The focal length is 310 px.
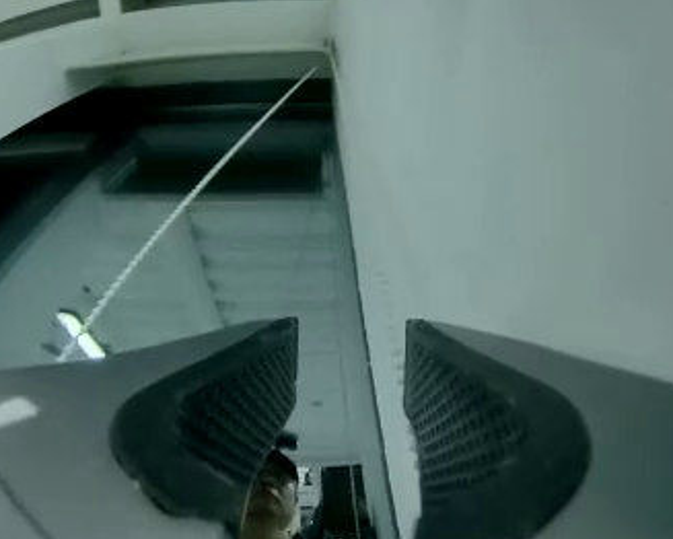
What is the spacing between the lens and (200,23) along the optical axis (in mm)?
763

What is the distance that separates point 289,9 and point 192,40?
1.147ft

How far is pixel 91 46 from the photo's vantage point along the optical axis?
2.102 ft

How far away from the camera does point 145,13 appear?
28.29 inches

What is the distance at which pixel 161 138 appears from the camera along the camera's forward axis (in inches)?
38.31

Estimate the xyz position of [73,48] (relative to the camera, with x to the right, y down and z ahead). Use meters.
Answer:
(-0.763, -0.548, 0.573)

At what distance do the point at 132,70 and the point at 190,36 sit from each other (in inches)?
10.08

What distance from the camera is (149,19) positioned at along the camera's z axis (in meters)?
0.734

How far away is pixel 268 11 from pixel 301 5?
11.2 centimetres

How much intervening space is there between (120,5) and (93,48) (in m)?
0.300

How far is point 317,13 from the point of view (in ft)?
2.509

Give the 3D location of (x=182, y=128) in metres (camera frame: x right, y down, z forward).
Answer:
(-0.576, -0.482, 0.991)

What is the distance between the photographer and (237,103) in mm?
951

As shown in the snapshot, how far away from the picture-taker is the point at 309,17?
2.533ft
